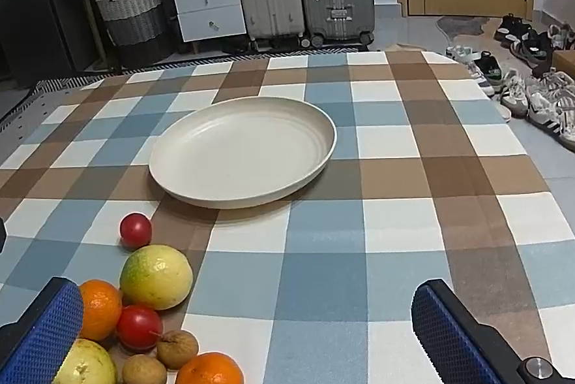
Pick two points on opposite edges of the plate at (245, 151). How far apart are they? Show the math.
Real span: about 19.5 cm
Edge pixels: (150, 171), (335, 134)
Span in pixels = sqrt((335 - 150)^2 + (171 - 134)^2) = 189 px
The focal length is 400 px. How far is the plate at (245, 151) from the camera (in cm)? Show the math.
Depth = focal length * real span / span in pixels = 400 * 19.5 / 189 = 41.3 cm
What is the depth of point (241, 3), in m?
1.871
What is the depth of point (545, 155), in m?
1.004
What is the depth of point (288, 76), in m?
0.597
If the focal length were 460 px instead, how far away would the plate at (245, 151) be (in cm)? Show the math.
Depth = focal length * real span / span in pixels = 460 * 19.5 / 189 = 47.5 cm
